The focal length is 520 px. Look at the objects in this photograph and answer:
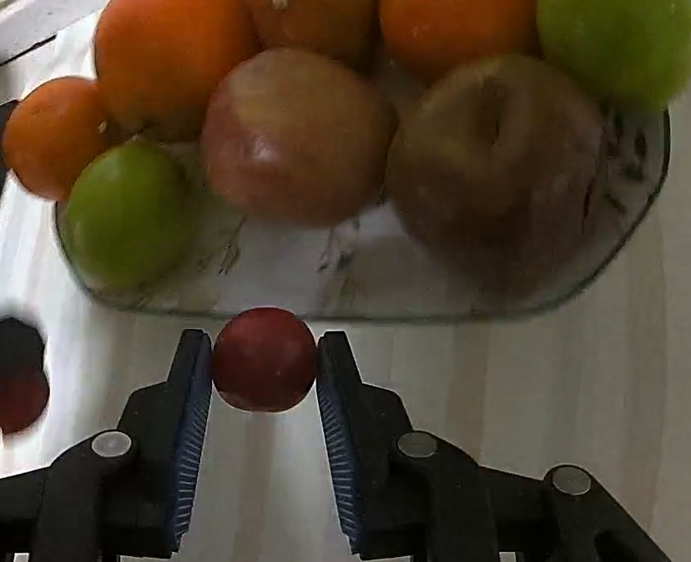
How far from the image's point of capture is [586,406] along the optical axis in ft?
0.530

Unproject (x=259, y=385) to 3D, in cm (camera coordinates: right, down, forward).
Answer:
(-2.0, 2.5, 12.1)

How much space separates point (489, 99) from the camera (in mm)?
127

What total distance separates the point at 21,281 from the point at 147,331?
0.116 m

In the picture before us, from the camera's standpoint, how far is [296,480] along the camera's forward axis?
0.191 metres

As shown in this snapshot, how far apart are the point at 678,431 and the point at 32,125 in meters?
0.290

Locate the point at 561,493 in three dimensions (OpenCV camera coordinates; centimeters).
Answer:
(3.6, 3.5, 7.5)

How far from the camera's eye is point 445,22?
15.1cm

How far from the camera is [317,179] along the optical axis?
15.1 cm

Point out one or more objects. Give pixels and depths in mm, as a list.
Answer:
- red fruit (263, 357): 121 mm
- plate (628, 222): 143 mm

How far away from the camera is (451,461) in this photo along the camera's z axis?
8.2 cm

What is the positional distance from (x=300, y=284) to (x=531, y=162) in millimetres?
105

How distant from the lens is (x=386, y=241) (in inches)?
7.51

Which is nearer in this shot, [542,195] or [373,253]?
[542,195]

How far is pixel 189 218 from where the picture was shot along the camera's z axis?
0.202 metres

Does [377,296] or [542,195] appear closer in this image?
[542,195]

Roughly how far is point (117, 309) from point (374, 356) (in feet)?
0.439

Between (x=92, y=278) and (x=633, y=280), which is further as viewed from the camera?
(x=92, y=278)
